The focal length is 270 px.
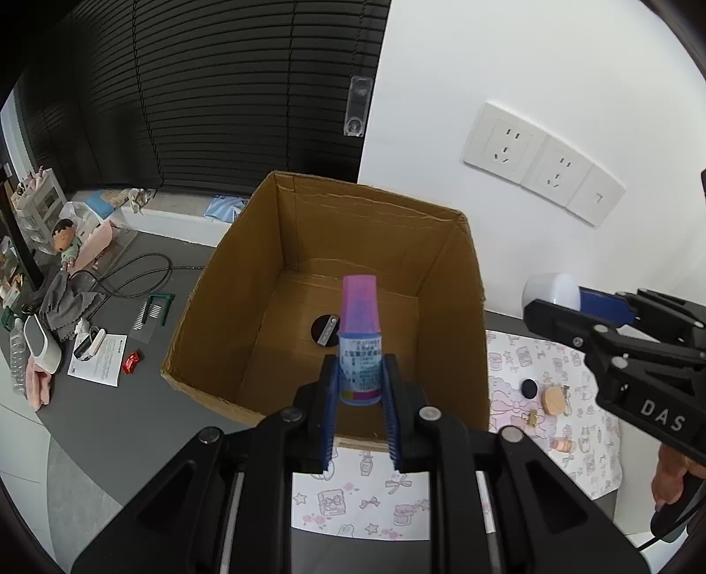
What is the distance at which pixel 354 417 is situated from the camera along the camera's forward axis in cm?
37.0

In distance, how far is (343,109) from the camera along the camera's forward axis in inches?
11.89

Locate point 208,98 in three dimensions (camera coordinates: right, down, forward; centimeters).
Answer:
(-23.5, -29.8, 29.0)

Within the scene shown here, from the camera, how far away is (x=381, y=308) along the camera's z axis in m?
0.481

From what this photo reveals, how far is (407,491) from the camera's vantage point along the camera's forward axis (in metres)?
0.324

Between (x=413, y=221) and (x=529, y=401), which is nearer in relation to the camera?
(x=413, y=221)

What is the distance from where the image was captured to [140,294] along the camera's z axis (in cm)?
42.0

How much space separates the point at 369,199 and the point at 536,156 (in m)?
0.232

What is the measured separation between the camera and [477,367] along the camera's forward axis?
231 mm

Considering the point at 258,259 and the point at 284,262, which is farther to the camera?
the point at 284,262

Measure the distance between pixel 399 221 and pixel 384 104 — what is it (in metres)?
0.171

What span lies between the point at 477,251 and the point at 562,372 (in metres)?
0.369

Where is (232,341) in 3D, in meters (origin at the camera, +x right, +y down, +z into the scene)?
(-0.165, 0.064, 0.319)

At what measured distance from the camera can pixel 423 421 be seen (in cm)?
7.5

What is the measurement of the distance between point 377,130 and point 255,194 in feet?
0.550

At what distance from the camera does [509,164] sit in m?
0.273

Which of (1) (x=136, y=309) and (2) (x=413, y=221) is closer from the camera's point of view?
(2) (x=413, y=221)
